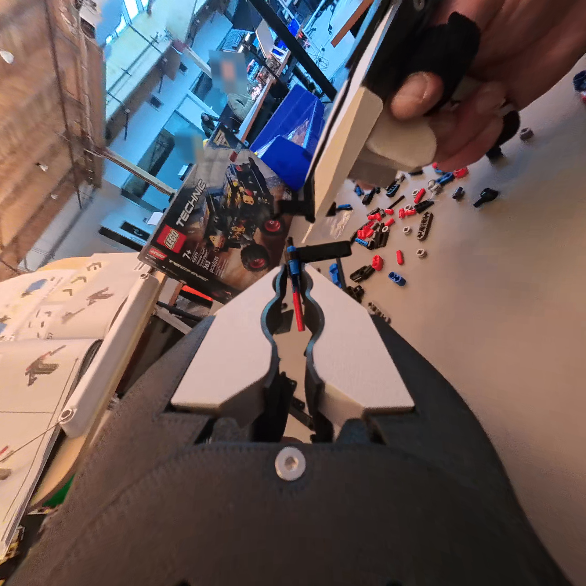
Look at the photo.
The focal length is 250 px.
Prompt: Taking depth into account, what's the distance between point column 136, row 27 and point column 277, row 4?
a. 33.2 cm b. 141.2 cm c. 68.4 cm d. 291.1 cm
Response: d

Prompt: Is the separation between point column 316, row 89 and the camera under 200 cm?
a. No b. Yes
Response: a

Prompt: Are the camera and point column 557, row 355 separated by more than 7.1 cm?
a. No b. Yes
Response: b

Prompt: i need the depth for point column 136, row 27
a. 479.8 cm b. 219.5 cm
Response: a

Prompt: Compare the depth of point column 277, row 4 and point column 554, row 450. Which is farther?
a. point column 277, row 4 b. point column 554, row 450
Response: a

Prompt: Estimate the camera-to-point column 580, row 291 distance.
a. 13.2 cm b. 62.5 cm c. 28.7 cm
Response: a

